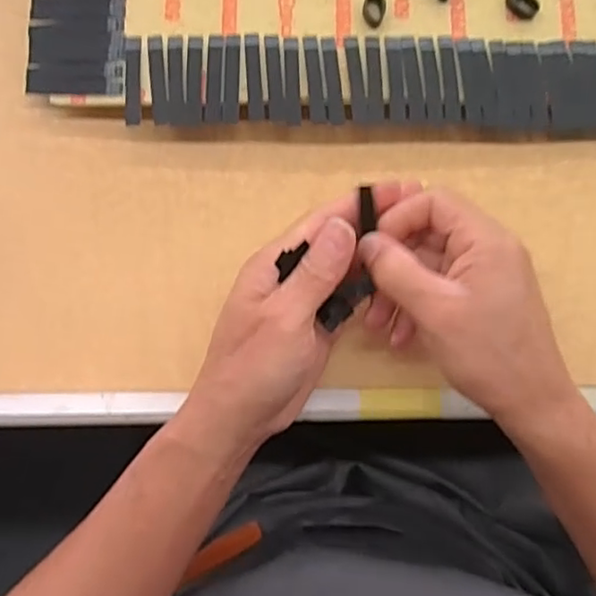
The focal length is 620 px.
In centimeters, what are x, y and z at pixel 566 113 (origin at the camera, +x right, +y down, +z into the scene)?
(16.9, -11.5, 37.1)

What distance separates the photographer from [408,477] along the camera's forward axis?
0.500 metres

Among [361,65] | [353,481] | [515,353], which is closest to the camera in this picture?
[515,353]

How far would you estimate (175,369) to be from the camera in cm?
36.9

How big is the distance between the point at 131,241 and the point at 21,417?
117mm

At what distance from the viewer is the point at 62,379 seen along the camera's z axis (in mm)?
370

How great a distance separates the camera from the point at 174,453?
311mm

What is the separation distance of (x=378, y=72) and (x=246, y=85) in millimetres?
82

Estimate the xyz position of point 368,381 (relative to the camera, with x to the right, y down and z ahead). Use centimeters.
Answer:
(4.1, 4.8, 36.9)

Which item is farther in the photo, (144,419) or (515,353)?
(144,419)

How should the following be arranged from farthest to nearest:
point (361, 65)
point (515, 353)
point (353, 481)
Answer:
point (353, 481) > point (361, 65) > point (515, 353)

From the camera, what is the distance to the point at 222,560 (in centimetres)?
46.1

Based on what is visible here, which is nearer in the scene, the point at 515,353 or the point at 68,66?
the point at 515,353

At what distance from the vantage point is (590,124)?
37.4cm

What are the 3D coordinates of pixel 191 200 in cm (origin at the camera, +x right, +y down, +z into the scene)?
(-6.6, -6.1, 37.8)

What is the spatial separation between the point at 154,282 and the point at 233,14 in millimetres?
174

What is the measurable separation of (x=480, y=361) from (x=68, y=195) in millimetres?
263

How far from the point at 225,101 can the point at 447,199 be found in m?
0.152

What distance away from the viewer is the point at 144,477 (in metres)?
0.319

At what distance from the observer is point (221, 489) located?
12.87 inches

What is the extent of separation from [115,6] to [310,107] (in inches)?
5.52

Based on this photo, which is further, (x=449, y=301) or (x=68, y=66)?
(x=68, y=66)

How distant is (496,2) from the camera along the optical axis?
0.374 m
